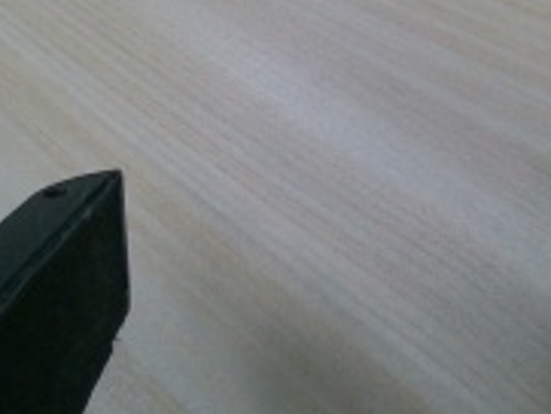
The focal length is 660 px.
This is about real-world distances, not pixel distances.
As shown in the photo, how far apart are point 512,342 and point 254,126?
0.069 meters

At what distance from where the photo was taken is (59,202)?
0.085m

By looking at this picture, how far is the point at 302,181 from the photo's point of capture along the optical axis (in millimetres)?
138

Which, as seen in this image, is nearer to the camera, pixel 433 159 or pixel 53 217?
pixel 53 217

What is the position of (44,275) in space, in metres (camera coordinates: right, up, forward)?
(-0.024, -0.007, 0.073)

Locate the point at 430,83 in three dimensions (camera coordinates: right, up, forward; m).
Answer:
(0.034, 0.027, 0.143)

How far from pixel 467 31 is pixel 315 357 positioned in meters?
0.080

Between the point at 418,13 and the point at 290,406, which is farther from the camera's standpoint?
the point at 418,13

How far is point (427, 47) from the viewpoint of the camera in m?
0.147

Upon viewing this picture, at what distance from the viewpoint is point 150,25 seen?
163mm

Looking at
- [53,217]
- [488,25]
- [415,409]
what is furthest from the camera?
[488,25]

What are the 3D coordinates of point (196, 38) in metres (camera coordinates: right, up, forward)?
(-0.019, 0.041, 0.159)

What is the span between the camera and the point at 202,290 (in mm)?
132

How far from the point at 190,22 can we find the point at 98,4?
0.026 metres

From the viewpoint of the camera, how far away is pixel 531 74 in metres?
0.140

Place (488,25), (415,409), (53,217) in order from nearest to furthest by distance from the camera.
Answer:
1. (53,217)
2. (415,409)
3. (488,25)

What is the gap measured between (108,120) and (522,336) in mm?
99

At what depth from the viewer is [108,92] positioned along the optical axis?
0.512ft

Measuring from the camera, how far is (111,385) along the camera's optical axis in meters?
0.128

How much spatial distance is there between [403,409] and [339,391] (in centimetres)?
1.2

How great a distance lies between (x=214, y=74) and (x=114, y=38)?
0.029m

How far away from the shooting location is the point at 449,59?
14.5 cm

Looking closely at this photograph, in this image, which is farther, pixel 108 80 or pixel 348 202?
pixel 108 80
